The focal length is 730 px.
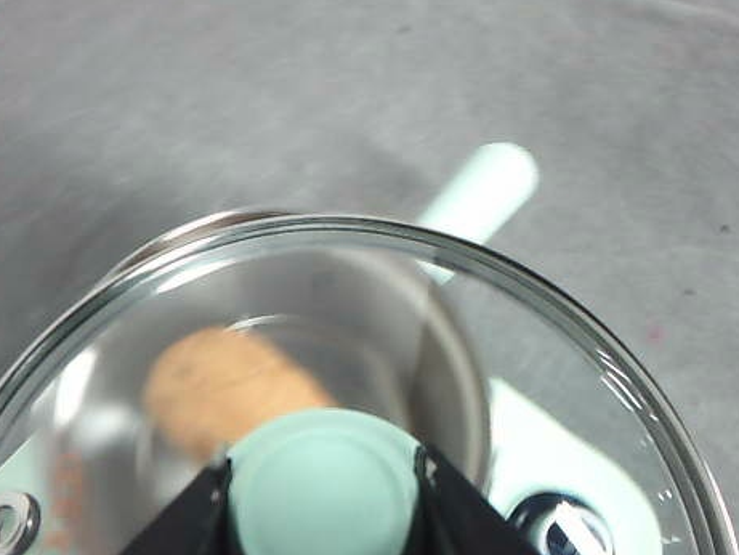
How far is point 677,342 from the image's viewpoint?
0.427 metres

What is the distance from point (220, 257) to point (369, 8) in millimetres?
391

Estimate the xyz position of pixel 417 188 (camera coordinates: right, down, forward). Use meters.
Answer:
(0.030, -0.055, 0.457)

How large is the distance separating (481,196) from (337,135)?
0.174m

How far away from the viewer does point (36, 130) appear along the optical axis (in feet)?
1.475

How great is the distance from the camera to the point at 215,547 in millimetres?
98

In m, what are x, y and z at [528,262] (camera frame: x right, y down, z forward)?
(0.094, -0.009, 0.441)

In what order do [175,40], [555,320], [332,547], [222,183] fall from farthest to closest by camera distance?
[175,40] → [222,183] → [555,320] → [332,547]

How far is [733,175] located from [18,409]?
0.456m

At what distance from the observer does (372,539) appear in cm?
9.9

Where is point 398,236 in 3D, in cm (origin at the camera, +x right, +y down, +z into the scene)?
(0.7, -1.0, 17.1)

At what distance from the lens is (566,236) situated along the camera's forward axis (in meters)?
0.451

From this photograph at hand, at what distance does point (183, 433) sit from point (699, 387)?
33.7 cm

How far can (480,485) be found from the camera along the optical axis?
0.552 feet

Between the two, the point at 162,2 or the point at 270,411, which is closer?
the point at 270,411

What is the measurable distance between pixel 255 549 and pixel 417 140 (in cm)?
39.8

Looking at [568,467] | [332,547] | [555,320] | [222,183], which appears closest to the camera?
[332,547]

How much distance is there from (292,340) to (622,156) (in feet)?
1.192

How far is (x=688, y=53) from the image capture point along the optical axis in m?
0.520

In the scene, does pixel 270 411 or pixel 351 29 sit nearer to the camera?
pixel 270 411

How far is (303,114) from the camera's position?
0.473 meters

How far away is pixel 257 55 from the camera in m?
0.490

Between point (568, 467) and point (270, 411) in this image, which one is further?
point (568, 467)
